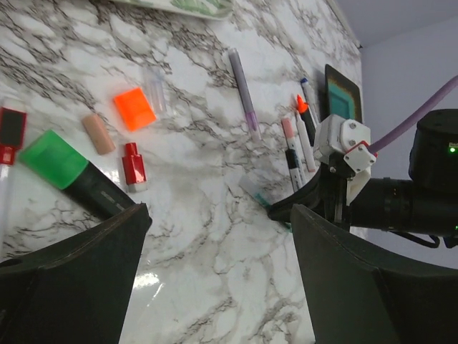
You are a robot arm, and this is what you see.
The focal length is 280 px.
<question>From the camera, how far is the white pen near (308, 150)? In inches, please.</question>
<answer>19.2 inches</answer>
<question>Find the real distance, not the image one, between the white pen near (308, 150) and the red cap near (132, 161). In inches, please.</question>
<answer>13.3 inches</answer>
<question>How far should the jaws open to grab the red cap near (132, 161)? In inches, please.</question>
<answer>0.6 inches</answer>
<question>What size is the red cap near (132, 161) along its longest edge? In inches, please.</question>
<answer>1.3 inches</answer>
<question>What's the depth of the red cap near (132, 161) in this frame? In inches, please.</question>
<answer>9.0 inches</answer>
